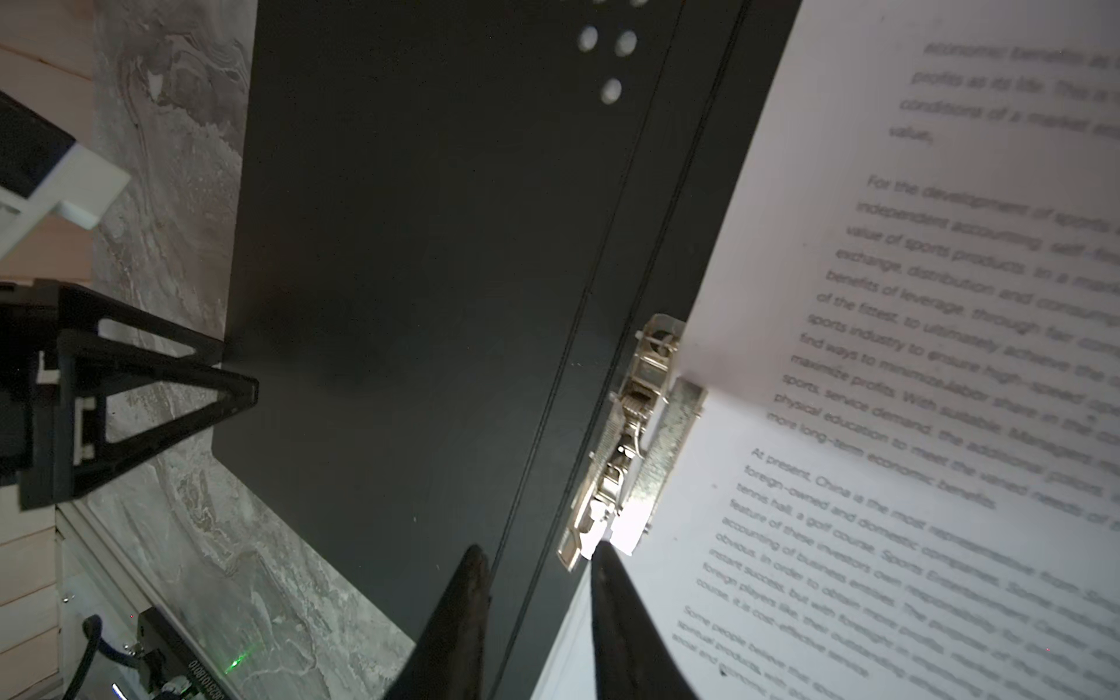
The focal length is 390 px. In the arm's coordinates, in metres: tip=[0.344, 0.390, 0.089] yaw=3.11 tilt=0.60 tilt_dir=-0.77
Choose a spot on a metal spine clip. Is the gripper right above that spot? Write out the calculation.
Metal spine clip: at (636, 436)
Going straight down, the gripper lands at: (607, 464)
Error right in the picture ≈ 0.012 m
Error up in the picture ≈ 0.011 m
Picture right, in the arm's axes = (cos(yaw), sin(yaw)) = (cos(3.11), sin(3.11)) = (-1.000, 0.032)
Picture up, in the arm's axes = (-sin(yaw), cos(yaw)) = (-0.032, -1.000)
Move = error right × picture right + error up × picture up = 0.012 × (-1.000, 0.032) + 0.011 × (-0.032, -1.000) = (-0.012, -0.011) m
Goal = tip + move = (0.344, 0.390) + (-0.012, -0.011) = (0.332, 0.379) m
Distance to move = √((-0.012)² + (-0.011)²) = 0.016 m
Lined up (within 0.02 m)? 0.016 < 0.02, so yes
